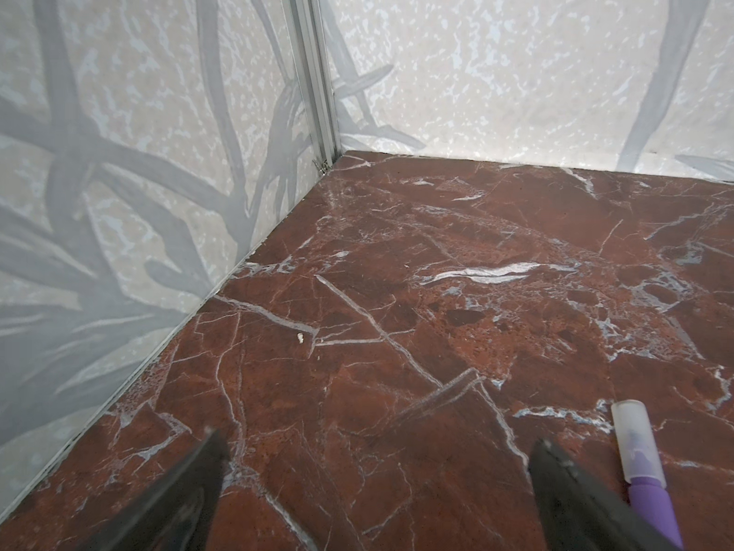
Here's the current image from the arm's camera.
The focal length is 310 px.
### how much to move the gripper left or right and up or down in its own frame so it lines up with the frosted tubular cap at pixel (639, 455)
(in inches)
right: 5.0; down: 2.0

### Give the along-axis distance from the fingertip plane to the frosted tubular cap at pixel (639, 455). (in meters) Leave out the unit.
0.036

